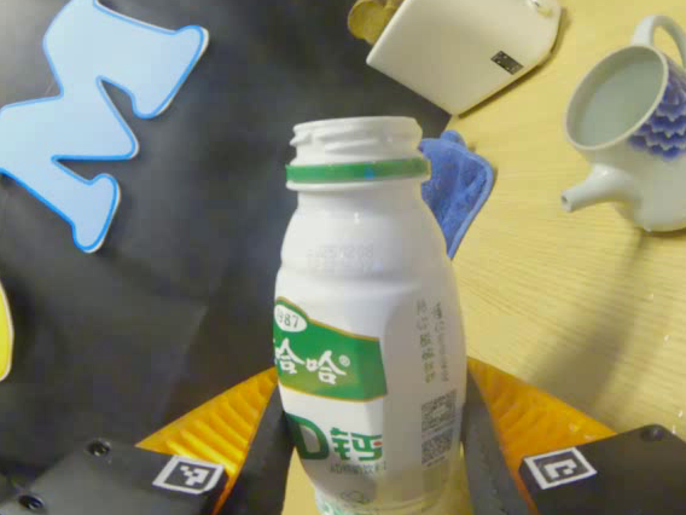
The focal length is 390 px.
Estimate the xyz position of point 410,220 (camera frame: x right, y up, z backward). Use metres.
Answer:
(0.017, 0.010, -0.096)

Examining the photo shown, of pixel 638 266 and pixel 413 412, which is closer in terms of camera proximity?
pixel 413 412

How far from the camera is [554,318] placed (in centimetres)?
23.1

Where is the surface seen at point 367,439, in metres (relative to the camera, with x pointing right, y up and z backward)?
(0.006, -0.059, -0.097)

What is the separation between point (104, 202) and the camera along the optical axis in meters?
0.46

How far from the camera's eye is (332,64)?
484mm

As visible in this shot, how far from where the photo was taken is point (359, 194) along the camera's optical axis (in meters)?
0.09

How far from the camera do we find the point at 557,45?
1.193 ft

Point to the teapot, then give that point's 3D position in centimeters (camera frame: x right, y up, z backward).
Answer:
(660, 142), at (13.2, 4.7, -11.1)

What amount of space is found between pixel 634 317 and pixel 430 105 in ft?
1.52

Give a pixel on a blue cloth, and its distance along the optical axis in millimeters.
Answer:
[458, 184], 395 millimeters

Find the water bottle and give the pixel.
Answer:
[364,323]

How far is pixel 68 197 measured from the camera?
1.461 feet

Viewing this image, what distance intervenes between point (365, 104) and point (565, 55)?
0.950 feet

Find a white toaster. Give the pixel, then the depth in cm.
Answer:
(463, 45), 37.4 cm

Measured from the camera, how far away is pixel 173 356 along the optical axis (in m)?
0.50

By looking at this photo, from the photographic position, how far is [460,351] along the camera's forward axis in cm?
10.7

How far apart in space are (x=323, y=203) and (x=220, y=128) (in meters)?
0.44

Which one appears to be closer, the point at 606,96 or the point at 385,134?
the point at 385,134

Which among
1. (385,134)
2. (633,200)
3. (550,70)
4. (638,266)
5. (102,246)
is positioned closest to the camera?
(385,134)

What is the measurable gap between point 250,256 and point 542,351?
385mm
